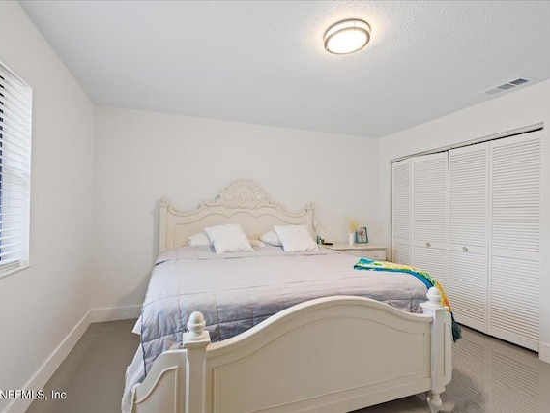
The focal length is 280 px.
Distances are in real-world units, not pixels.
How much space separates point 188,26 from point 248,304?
1708 millimetres

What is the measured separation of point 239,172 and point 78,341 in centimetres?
239

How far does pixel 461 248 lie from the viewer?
3.17 meters

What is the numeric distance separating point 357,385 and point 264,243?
1973 millimetres

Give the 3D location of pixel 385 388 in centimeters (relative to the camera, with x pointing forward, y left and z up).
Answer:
(163, -63, -105)

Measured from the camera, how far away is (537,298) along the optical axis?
2.48 m

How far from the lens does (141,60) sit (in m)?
2.13

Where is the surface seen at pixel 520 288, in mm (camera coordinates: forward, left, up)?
(2607, -2234, -748)

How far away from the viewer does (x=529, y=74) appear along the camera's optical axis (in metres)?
2.33

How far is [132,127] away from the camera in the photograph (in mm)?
3174

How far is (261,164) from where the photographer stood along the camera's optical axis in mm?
3723

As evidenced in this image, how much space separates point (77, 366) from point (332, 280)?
2036 mm

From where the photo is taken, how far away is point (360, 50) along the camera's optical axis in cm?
201

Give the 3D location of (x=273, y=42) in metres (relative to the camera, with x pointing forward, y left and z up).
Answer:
(1.89, 0.01, 1.11)

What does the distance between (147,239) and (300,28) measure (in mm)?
2651

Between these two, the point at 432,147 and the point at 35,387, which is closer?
the point at 35,387

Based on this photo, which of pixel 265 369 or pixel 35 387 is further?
pixel 35 387

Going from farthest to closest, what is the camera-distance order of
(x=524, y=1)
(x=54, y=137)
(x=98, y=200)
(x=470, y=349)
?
(x=98, y=200) > (x=470, y=349) > (x=54, y=137) > (x=524, y=1)

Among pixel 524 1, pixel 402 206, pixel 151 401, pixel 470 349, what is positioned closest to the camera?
pixel 151 401

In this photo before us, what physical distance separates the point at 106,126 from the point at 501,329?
4553 millimetres

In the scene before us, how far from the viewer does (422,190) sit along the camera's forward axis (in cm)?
363

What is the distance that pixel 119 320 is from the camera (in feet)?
9.99
